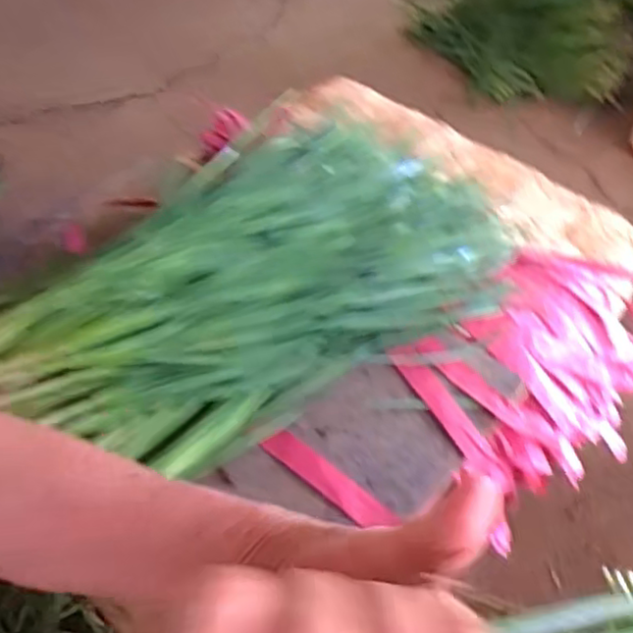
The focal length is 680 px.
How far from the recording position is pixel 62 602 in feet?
2.162

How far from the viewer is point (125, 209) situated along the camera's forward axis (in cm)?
60.9

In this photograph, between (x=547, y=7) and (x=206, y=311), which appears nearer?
(x=206, y=311)

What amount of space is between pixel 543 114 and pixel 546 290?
77.6cm

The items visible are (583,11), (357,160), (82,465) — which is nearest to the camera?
(82,465)

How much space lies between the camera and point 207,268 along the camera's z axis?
489 mm

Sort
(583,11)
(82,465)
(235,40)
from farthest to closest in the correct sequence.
(235,40) > (583,11) > (82,465)

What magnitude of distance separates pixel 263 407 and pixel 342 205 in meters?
0.198

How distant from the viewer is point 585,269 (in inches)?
25.18

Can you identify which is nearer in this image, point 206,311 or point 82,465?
point 82,465

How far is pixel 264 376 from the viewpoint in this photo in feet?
1.532

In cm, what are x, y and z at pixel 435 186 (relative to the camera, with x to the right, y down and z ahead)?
(10.8, -11.8, 62.6)

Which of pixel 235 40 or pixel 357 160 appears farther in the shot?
pixel 235 40

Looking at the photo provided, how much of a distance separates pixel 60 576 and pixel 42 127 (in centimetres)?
112.6

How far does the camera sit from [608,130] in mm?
1227

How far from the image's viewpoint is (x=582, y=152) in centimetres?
122.0

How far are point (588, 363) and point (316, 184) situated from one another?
0.272 meters

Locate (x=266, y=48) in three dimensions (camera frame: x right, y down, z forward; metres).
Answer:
(-0.111, -0.592, 1.518)

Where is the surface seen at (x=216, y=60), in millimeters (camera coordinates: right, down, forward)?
(-219, -559, 1497)

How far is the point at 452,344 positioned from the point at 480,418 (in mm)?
65

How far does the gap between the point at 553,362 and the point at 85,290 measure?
0.368m

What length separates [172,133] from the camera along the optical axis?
1.214m

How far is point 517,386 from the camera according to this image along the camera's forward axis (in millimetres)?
518
